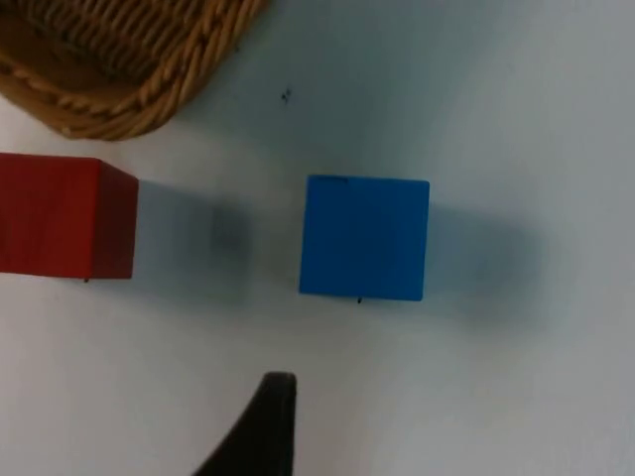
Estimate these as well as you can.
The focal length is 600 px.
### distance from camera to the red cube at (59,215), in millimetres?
247 mm.

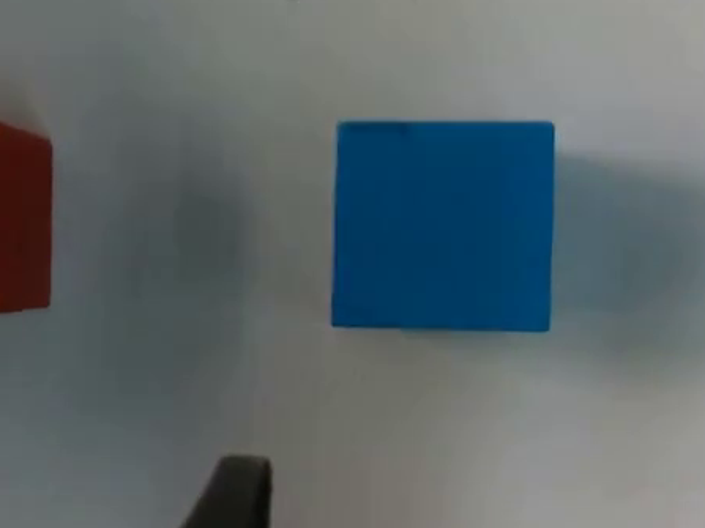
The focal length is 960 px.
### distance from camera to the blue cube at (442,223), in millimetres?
222 mm.

